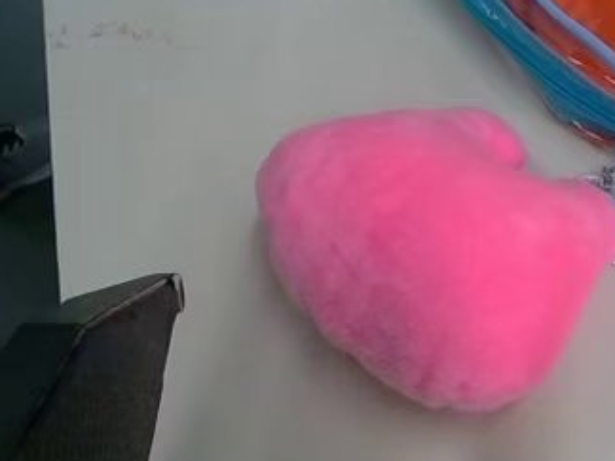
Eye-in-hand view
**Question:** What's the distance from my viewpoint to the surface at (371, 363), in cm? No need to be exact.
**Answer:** 18 cm

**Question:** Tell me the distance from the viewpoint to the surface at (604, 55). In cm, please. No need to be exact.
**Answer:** 22 cm

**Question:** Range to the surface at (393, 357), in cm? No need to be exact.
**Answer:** 17 cm

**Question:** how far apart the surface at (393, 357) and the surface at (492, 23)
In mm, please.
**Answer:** 130 mm

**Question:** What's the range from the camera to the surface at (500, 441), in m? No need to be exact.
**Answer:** 0.19 m

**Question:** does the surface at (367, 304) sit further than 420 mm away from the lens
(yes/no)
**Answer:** No

